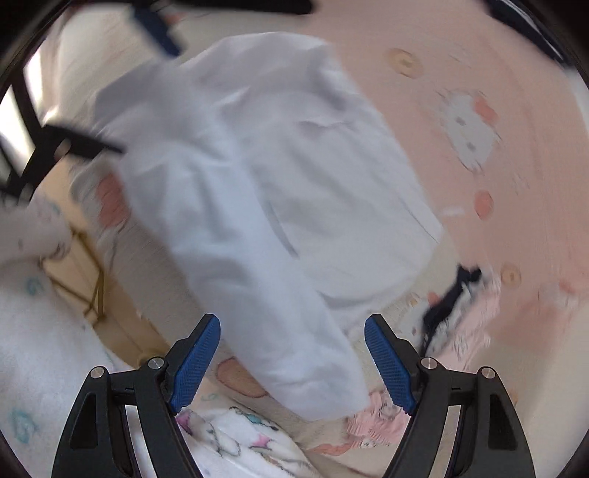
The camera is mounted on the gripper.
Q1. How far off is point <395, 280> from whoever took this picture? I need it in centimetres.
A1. About 23.0 cm.

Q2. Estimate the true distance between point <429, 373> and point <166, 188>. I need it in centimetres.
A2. I'd say 16.3 cm.

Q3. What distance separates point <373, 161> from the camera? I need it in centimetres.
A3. Roughly 21.9 cm.

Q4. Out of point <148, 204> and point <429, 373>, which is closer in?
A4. Point <429, 373> is closest.

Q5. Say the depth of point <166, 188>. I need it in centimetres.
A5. Roughly 12.2 cm.

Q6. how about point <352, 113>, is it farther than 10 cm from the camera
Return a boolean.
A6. true

